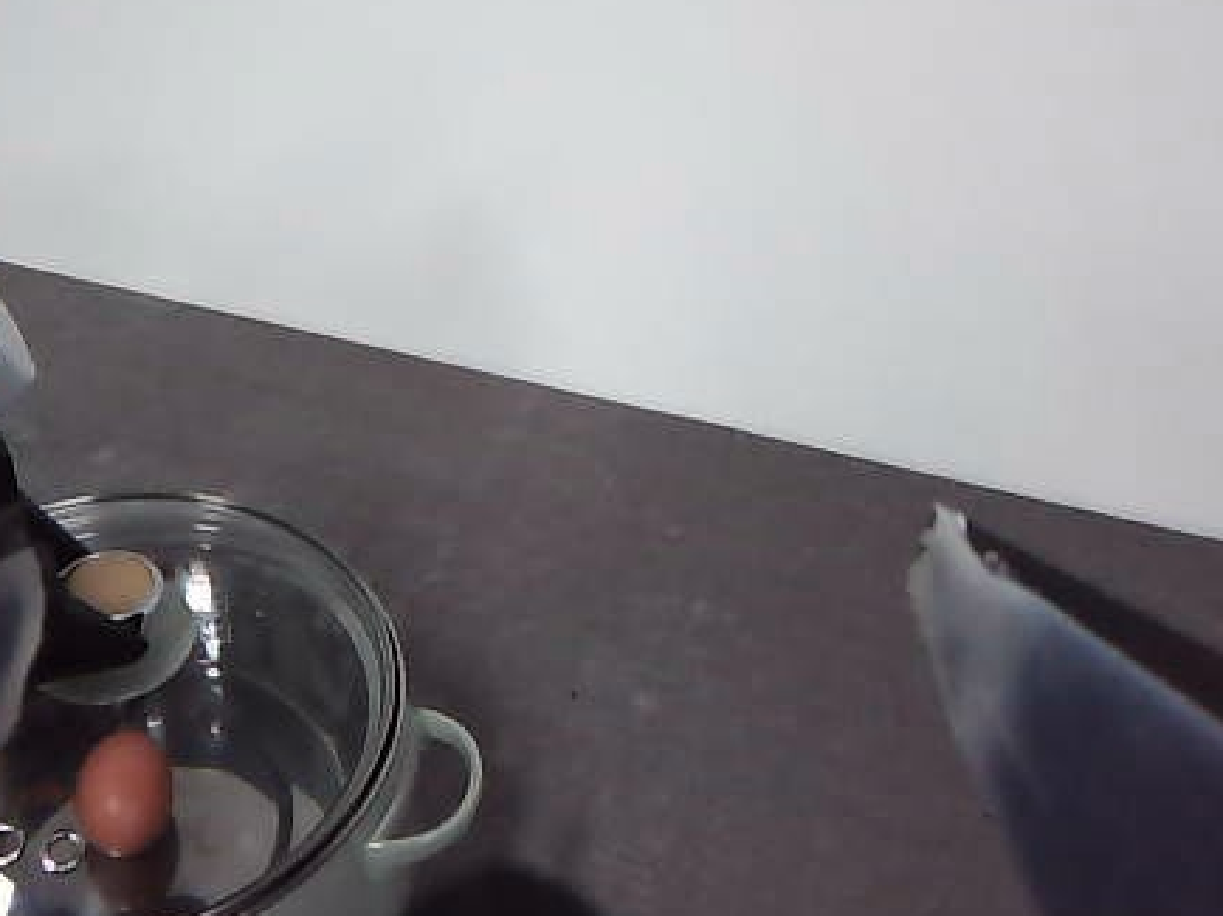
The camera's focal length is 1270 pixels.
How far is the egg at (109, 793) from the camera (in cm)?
51.6
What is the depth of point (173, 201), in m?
1.004
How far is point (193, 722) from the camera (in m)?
0.625
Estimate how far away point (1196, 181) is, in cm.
75.5
